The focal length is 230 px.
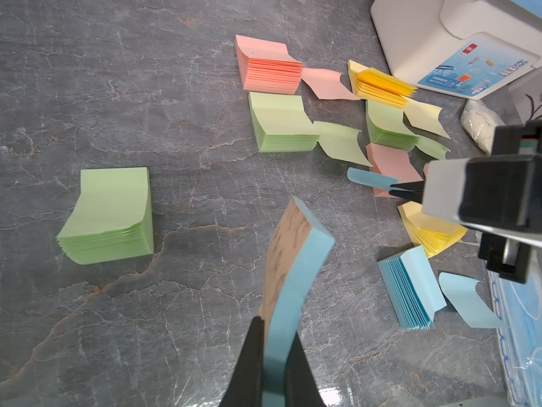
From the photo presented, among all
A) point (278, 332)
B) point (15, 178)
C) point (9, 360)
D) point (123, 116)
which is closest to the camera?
point (278, 332)

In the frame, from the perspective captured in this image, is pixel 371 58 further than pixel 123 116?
Yes

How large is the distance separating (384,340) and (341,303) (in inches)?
2.64

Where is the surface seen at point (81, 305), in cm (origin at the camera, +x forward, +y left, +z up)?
(17.8, 14.8, -7.5)

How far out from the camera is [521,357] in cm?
31.8

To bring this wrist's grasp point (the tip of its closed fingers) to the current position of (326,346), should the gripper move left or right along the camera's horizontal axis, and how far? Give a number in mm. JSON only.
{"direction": "right", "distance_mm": 57}

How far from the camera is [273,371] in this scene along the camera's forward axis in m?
0.068

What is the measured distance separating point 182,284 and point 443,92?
1.934 ft

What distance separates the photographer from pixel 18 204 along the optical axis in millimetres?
181

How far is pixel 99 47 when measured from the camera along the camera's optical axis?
0.241 meters

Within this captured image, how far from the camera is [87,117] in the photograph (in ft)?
0.714

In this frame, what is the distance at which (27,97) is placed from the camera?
0.205 m

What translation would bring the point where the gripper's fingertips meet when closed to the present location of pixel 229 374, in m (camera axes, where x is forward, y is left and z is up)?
(0.103, 0.036, -0.090)

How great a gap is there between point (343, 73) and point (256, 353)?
0.411m

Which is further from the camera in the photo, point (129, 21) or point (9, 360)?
point (129, 21)

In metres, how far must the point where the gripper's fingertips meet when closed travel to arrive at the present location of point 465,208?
0.109

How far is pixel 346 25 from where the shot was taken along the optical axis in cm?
42.0

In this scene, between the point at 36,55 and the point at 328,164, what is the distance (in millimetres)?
328

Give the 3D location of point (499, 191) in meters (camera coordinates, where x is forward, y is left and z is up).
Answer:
(0.102, -0.103, 0.005)

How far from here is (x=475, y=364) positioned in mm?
298

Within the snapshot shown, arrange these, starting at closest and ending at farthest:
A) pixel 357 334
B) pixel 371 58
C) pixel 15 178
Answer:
pixel 15 178
pixel 357 334
pixel 371 58

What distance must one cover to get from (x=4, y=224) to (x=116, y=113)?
12.5 cm

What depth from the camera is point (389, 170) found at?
1.057 ft

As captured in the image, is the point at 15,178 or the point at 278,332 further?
the point at 15,178

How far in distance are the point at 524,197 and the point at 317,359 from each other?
208 mm

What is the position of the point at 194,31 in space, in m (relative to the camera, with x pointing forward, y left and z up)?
(0.293, 0.099, 0.209)

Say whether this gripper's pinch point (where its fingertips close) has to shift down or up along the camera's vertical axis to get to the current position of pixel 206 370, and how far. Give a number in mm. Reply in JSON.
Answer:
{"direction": "down", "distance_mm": 83}
